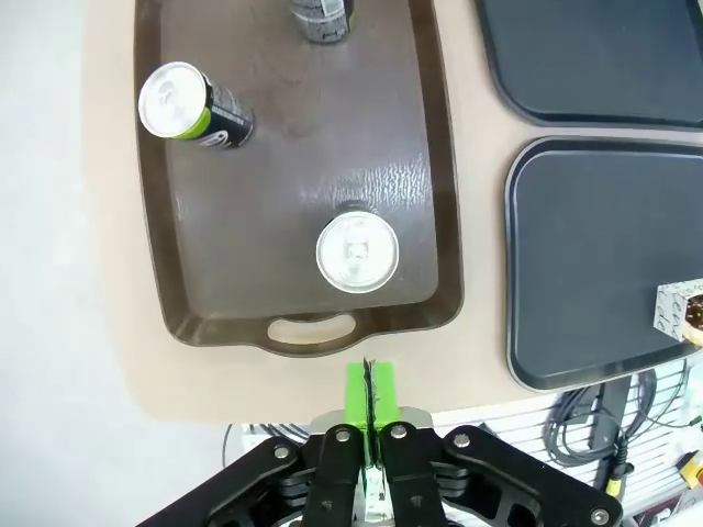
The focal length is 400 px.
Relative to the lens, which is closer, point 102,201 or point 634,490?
point 102,201

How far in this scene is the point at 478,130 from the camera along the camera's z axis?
1.109ft

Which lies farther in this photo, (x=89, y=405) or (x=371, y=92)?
(x=89, y=405)

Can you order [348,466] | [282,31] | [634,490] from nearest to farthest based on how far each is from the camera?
[348,466] < [282,31] < [634,490]

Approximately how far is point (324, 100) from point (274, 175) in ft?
0.268

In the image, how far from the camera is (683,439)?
2.046 feet

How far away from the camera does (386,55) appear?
12.49 inches

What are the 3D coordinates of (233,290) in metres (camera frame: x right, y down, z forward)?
(-0.123, 0.007, 0.374)

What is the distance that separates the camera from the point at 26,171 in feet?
1.124

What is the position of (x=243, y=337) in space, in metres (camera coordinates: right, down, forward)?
(-0.112, 0.052, 0.369)

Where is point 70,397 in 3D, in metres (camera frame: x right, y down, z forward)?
(-0.401, 0.159, 0.432)

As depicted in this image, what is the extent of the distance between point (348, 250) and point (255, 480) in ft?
0.553

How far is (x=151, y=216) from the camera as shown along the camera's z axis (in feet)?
1.093

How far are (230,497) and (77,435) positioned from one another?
1.890 ft

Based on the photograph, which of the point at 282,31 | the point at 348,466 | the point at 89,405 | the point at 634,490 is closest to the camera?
the point at 348,466

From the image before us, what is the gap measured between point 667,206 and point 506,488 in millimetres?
436

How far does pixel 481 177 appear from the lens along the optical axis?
13.74 inches

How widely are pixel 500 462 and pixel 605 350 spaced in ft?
1.307

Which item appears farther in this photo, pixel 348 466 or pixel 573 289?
pixel 573 289

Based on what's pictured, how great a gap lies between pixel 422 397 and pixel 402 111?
0.947ft

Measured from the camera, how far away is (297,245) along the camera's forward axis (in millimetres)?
362

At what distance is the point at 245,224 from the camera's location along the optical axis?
0.356 metres

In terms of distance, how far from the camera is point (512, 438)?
23.85 inches
